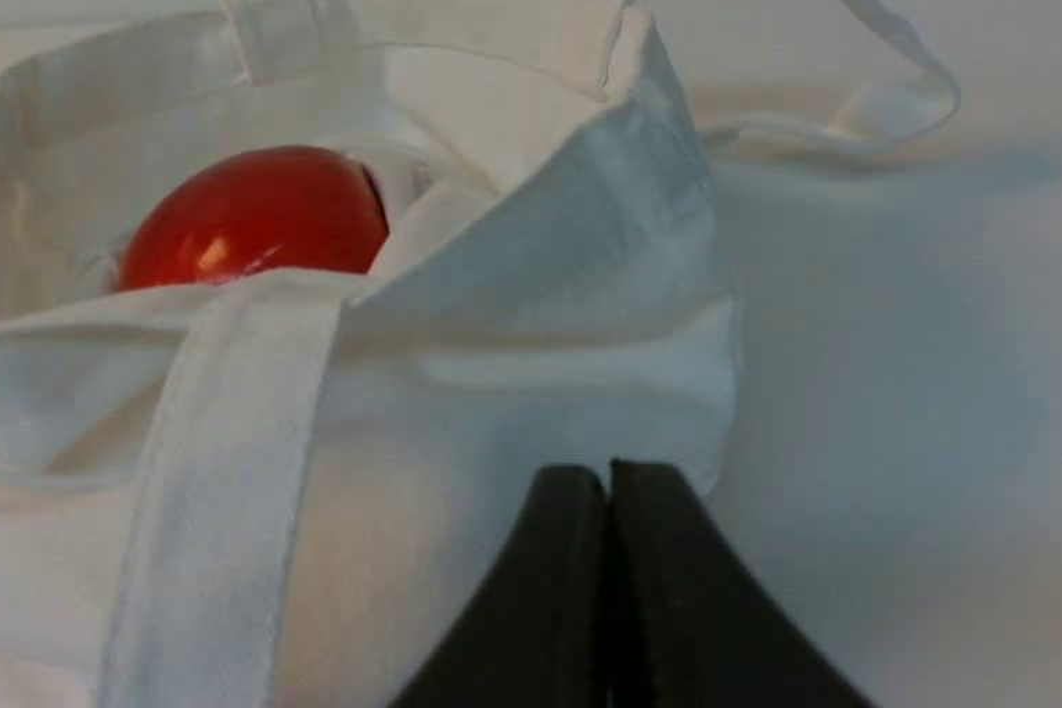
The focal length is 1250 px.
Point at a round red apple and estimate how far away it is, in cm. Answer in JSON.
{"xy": [279, 211], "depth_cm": 32.9}
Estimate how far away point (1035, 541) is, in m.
0.304
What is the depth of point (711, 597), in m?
0.089
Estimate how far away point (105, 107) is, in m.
0.370
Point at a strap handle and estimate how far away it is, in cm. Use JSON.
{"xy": [893, 110], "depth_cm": 39.8}
